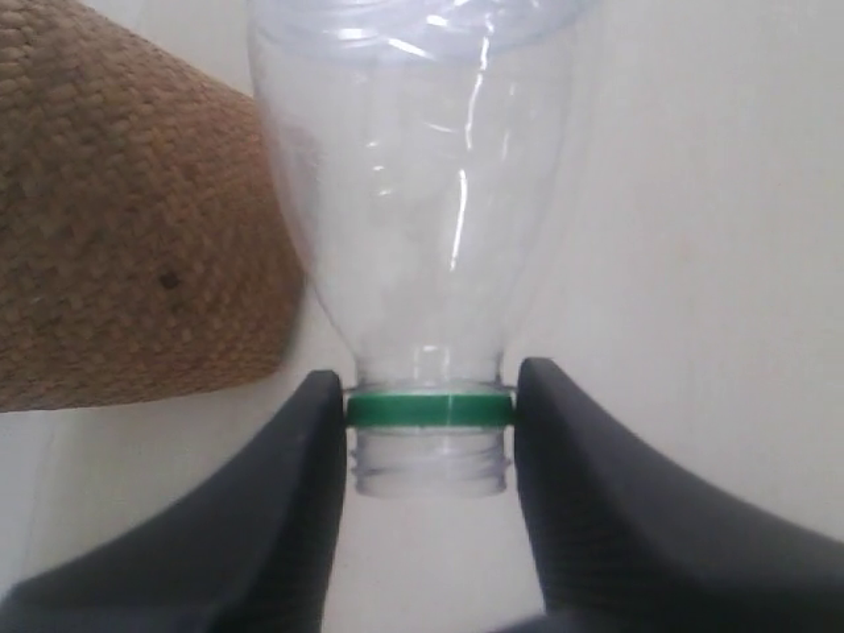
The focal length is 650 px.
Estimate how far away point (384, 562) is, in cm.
33.2
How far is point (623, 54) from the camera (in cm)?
33.5
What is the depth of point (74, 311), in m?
0.27
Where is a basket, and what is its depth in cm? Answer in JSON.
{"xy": [125, 224], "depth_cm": 27.6}
